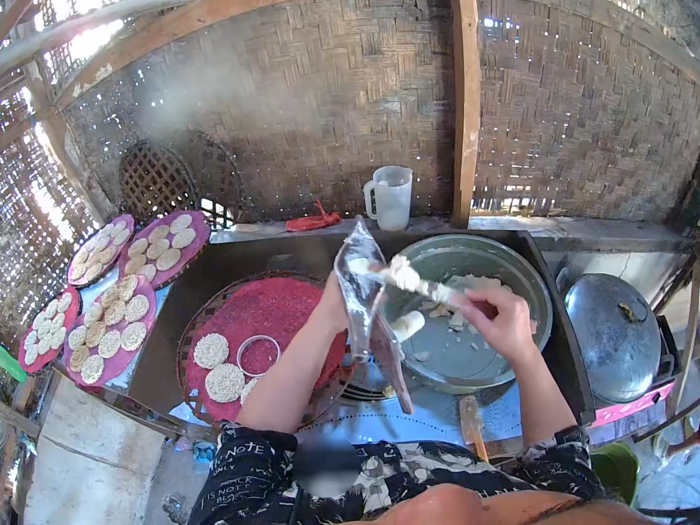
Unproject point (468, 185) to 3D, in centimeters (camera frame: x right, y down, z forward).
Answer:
(32.4, -20.6, 74.2)

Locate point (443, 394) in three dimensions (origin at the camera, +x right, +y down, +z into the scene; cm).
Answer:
(22.2, 30.9, 62.3)

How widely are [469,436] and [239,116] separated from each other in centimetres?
100.5

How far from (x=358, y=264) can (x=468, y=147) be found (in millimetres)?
492

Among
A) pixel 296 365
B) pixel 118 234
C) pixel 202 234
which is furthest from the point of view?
pixel 118 234

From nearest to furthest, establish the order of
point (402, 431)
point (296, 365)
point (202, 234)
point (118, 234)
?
point (296, 365)
point (402, 431)
point (202, 234)
point (118, 234)

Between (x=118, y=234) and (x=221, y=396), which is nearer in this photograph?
(x=221, y=396)

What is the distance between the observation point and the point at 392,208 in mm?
844

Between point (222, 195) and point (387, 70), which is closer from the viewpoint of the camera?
point (387, 70)

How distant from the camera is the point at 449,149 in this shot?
2.504 ft

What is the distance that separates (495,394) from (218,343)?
63.9 cm

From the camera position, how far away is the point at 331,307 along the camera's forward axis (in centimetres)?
39.3

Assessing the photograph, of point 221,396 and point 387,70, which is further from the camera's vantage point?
point 387,70

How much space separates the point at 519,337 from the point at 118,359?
30.71 inches

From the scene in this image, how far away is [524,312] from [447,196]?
23.93 inches

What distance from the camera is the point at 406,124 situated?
0.723m

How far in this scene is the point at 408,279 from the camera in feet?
1.197

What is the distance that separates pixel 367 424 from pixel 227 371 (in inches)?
13.17

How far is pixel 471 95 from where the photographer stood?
56.4 centimetres

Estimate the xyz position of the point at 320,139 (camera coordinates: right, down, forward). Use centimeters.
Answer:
(-7.9, -34.2, 77.5)

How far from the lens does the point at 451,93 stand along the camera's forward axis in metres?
0.643

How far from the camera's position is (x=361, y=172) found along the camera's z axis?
2.794 ft

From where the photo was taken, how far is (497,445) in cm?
51.3
